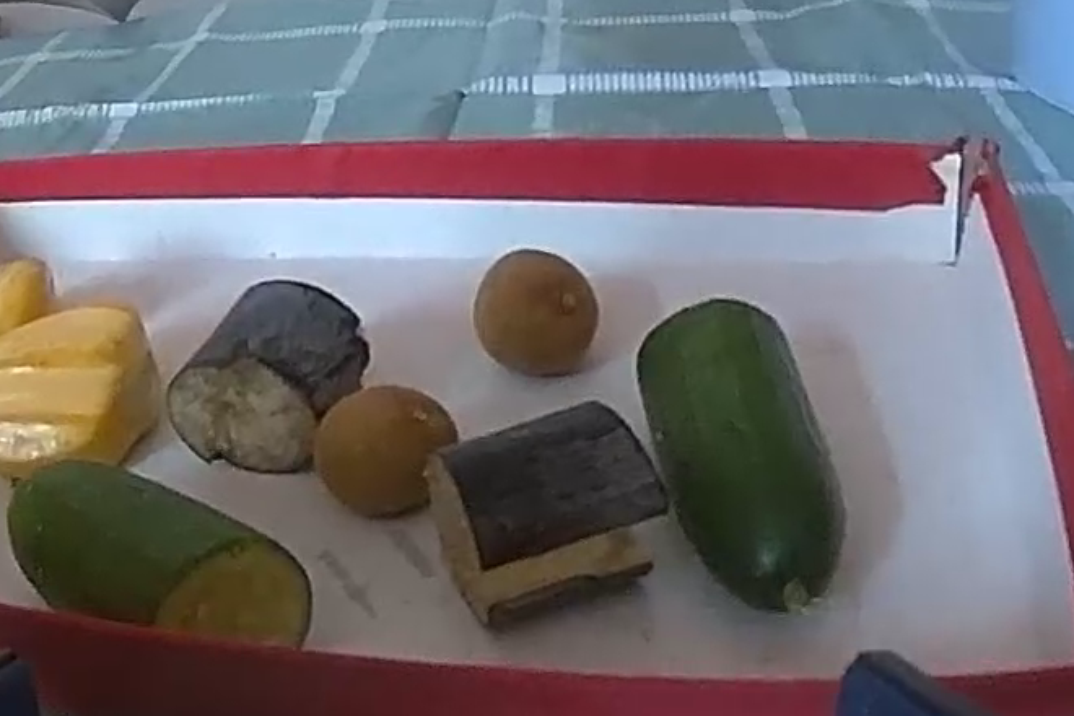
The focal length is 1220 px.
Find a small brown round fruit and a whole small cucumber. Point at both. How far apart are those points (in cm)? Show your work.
Small brown round fruit: at (371, 448), depth ≈ 24.4 cm
Whole small cucumber: at (733, 433), depth ≈ 21.9 cm
Offset in the image plane ≈ 6.8 cm
Depth offset = 24.4 - 21.9 = 2.5 cm
Distance = sqrt(offset in the image plane^2 + depth offset^2) = sqrt(6.8^2 + 2.5^2) = 7.2 cm
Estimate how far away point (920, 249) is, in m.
0.311
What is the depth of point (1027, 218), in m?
0.348
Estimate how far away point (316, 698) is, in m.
0.185
